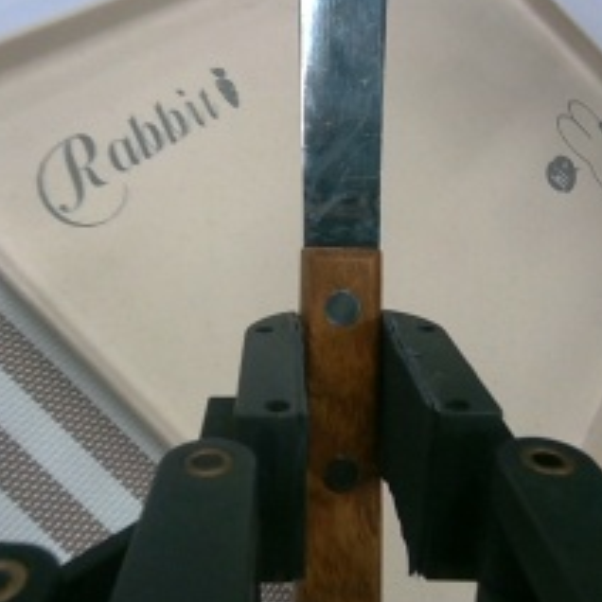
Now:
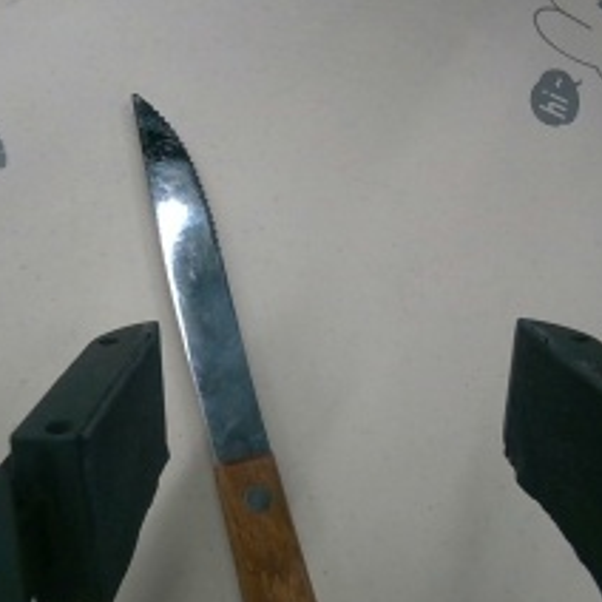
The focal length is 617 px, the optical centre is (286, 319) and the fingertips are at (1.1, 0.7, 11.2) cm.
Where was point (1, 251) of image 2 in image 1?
[232, 156]
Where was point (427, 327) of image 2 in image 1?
[465, 282]
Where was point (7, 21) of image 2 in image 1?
[244, 17]
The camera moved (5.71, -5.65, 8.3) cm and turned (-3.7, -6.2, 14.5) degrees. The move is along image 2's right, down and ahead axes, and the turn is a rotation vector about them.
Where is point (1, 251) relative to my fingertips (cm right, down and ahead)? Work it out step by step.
Same point in image 1: (232, 156)
Lens distortion: small
With the camera's turn undone = (232, 156) rotated by (3.7, 6.2, -14.5) degrees = (253, 125)
Shift in x = 253 - 1 = 252 px
Pixels from centre = 253 - 286 = -33 px
Depth = (focal length × move right - pixels from centre × move ahead) / shift = (617 × 5.71 - (-33) × 8.3) / 252 = (3523.07 - (-273.9)) / 252 = 3796.97 / 252 = 15.1 cm
Right of the camera = (x - centre x) × depth / focal length = (1 - 286) × 15.1 / 617 = -7.0 cm
Down from the camera = (y - centre y) × depth / focal length = (251 - 319) × 15.1 / 617 = -1.7 cm
Offset = (right, down, depth) - fingertips = (-7.0, -1.7, 15.1) - (1.1, 0.7, 11.2) = (-8.1, -2.4, 3.9) cm
Would closing now pinch that exact spot? no
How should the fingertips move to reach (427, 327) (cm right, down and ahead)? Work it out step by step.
Same point in image 1: (465, 282)
Lens distortion: small
With the camera's turn undone = (465, 282) rotated by (3.7, 6.2, -14.5) degrees = (520, 186)
Shift in y = 186 - 327 = -141 px
Pixels from centre = 186 - 319 = -133 px
Depth = (focal length × move down - pixels from centre × move ahead) / shift = (617 × (-5.65) - (-133) × 8.3) / (-141) = (-3486.05 - (-1103.9)) / (-141) = -2382.15 / (-141) = 16.9 cm
Right of the camera = (x - centre x) × depth / focal length = (427 - 286) × 16.9 / 617 = 3.9 cm
Down from the camera = (y - centre y) × depth / focal length = (327 - 319) × 16.9 / 617 = 0.2 cm
Offset = (right, down, depth) - fingertips = (3.9, 0.2, 16.9) - (1.1, 0.7, 11.2) = (2.8, -0.5, 5.7) cm
Would closing now pinch that exact spot? no
